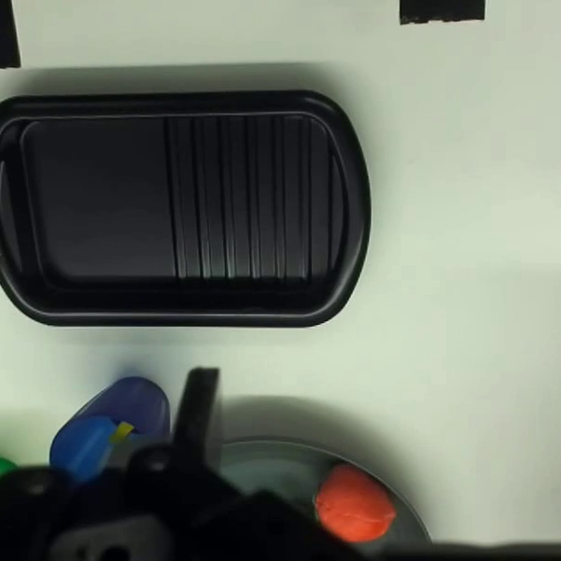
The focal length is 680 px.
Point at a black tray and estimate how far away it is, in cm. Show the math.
Pixel: (174, 205)
Edges: (171, 94), (171, 324)
Size in pixels = 324 - 94 = 230 px
Physical size ≈ 15.1 cm
Distance from the camera = focal length * physical size / size in pixels = 680 * 15.1 / 230 = 44.6 cm
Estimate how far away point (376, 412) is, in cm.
51.4
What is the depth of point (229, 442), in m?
0.527
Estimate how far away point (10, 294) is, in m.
0.471
